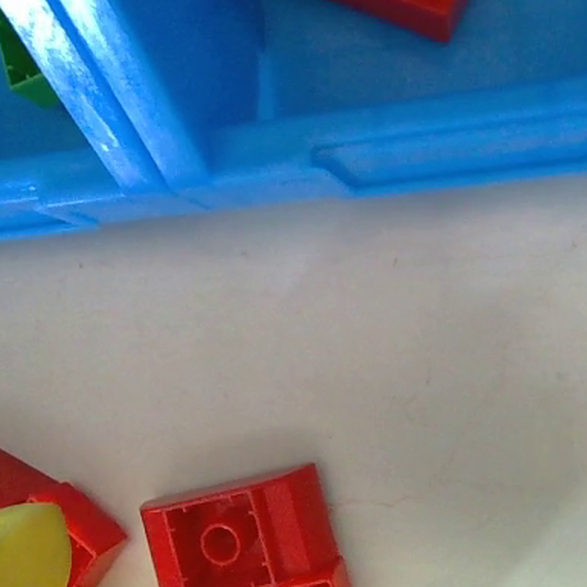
**Question:** Estimate the left/right move needed to align the gripper with the translucent blue plastic tray at <462, 147>. Roughly is fine.
**Answer:** 1 inch right.

**Question:** Along the gripper frame's vertical axis, how far is the translucent blue plastic tray at <462, 147> from where the gripper points? Roughly is fine.
**Answer:** 2 inches up.

**Question:** How far does the arm still need to advance before the fingertips are even with the translucent blue plastic tray at <462, 147>? Roughly is fine.
**Answer:** Approx. 3 inches.

